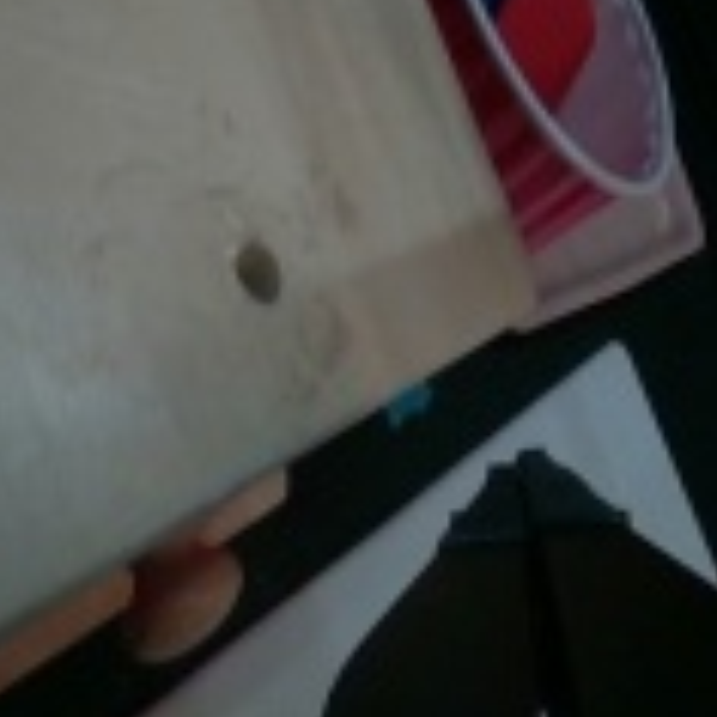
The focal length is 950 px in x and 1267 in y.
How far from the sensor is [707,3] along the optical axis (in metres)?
0.627

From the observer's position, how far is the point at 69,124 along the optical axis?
0.168 m

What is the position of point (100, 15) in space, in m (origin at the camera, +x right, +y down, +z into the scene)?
(-0.046, -0.047, 0.180)

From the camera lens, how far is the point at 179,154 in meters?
0.181

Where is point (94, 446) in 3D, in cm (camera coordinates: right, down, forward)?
(-3.9, 1.0, 15.1)

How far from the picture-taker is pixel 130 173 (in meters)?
0.173

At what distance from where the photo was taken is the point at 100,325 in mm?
159

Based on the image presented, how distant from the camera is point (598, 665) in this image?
0.095 meters

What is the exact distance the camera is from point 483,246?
0.232 meters

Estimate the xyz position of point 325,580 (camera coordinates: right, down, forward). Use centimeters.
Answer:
(-0.9, 4.9, 28.6)

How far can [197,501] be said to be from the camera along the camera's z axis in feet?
0.520

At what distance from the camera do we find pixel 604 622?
91 mm
